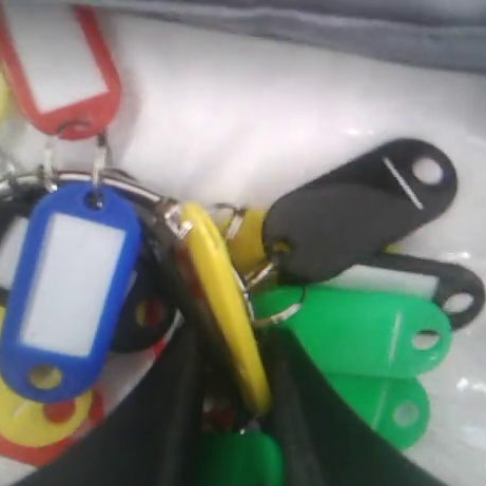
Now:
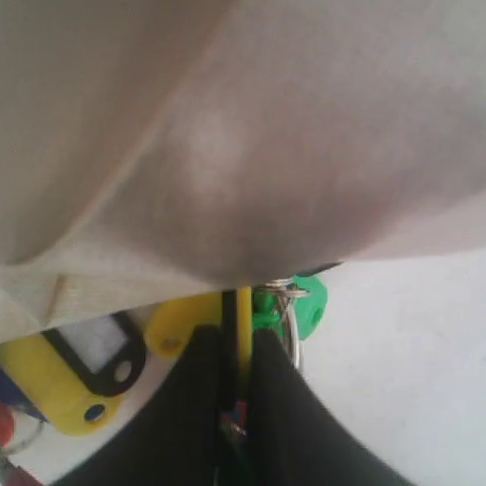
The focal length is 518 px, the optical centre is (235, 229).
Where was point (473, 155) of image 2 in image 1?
out of view
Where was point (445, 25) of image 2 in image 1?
out of view
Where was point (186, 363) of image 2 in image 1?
on the gripper
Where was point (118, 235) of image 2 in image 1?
out of view
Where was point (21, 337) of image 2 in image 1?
out of view
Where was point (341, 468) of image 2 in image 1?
on the gripper
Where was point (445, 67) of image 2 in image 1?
out of view
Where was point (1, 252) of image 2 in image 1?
out of view
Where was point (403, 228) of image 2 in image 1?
out of view
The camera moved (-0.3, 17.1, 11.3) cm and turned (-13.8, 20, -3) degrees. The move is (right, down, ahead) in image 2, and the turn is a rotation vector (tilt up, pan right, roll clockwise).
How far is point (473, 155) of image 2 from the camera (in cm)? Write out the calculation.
Same point in image 1: out of view, so can't triangulate
Depth: about 20.0 cm
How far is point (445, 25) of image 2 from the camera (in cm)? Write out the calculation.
Same point in image 1: out of view, so can't triangulate
Depth: about 17.8 cm
